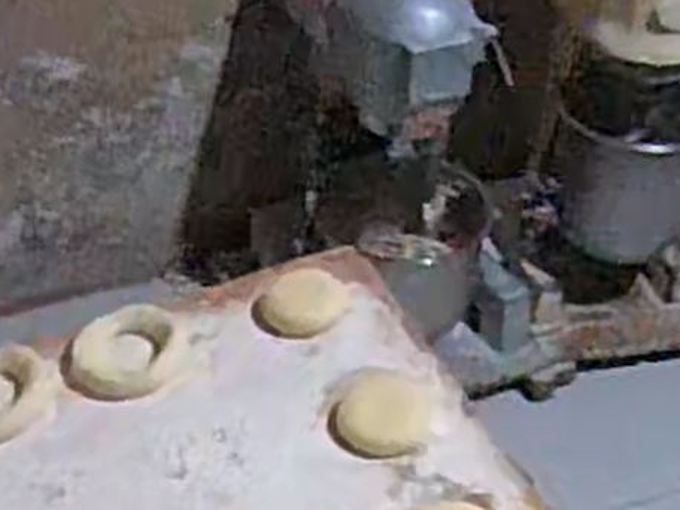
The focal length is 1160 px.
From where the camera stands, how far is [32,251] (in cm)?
206.6

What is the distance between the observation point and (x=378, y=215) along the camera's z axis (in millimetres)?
1926

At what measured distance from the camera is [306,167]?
78.75 inches

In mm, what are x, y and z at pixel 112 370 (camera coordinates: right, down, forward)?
(-140, 71, 711)

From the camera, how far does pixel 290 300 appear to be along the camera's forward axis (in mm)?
769

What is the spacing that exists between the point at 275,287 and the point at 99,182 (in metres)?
1.35

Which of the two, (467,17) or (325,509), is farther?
(467,17)

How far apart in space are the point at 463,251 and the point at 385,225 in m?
0.13

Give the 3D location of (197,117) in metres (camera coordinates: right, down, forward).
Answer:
(-0.254, -0.246, 2.057)

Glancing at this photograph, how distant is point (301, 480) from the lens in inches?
26.01

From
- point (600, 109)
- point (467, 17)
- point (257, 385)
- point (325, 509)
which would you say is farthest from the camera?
point (600, 109)

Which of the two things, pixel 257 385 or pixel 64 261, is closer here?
pixel 257 385

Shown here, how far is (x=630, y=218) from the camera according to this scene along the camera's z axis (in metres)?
1.96

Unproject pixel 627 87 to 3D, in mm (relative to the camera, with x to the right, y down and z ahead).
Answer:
(459, -269, 1879)

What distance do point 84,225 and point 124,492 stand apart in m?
1.48

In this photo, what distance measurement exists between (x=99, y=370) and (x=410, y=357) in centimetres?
19.4

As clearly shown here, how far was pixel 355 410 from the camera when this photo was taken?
0.69 m

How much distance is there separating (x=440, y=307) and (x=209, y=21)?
637mm

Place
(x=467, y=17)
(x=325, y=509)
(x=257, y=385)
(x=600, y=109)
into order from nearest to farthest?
(x=325, y=509) → (x=257, y=385) → (x=467, y=17) → (x=600, y=109)

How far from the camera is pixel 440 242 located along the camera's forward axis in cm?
190.3

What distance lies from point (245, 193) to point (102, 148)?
268 mm

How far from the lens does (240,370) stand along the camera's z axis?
0.72 meters

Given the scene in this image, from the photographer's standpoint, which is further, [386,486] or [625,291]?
[625,291]
